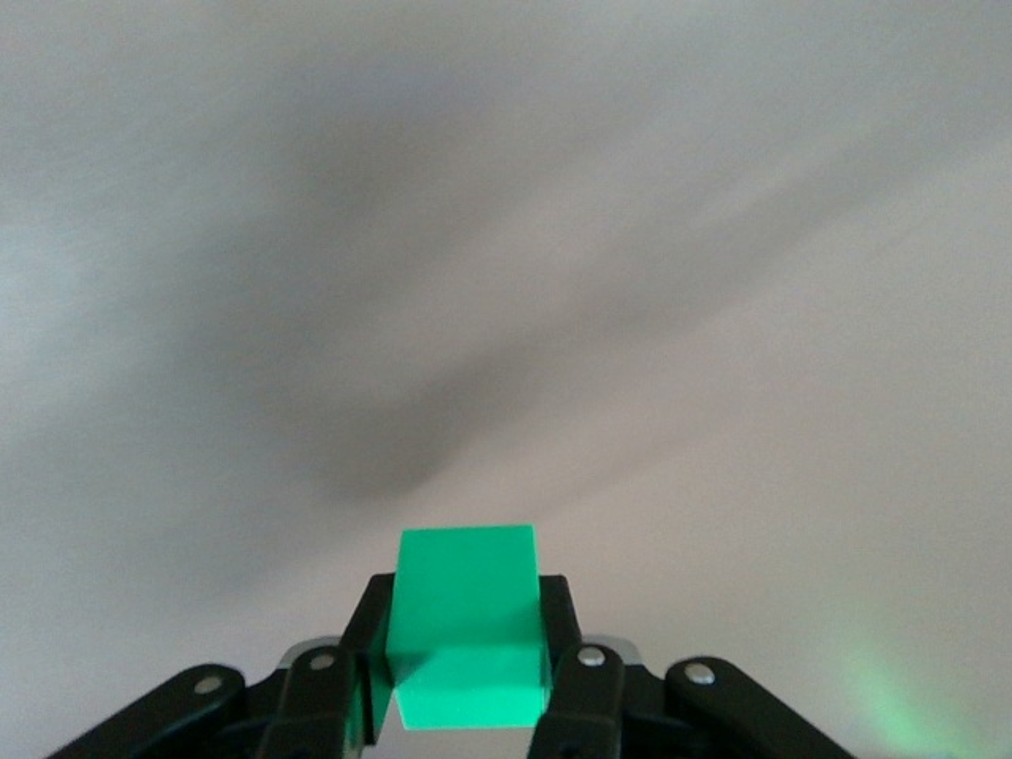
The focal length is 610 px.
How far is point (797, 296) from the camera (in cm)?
23.8
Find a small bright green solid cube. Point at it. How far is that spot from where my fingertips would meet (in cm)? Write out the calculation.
Where the fingertips would meet: pixel (469, 604), depth ≈ 16.4 cm
Small bright green solid cube: pixel (468, 628), depth ≈ 13.6 cm
Forward = object depth - fingertip depth = 13.6 - 16.4 = -2.8 cm
Right of the fingertips ≈ 0.2 cm
Down from the fingertips ≈ -0.5 cm
Distance = √(forward² + right² + down²) = √((-2.8)² + 0.2² + (-0.5)²) = 2.9 cm
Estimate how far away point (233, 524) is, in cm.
28.4
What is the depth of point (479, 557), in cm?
15.3
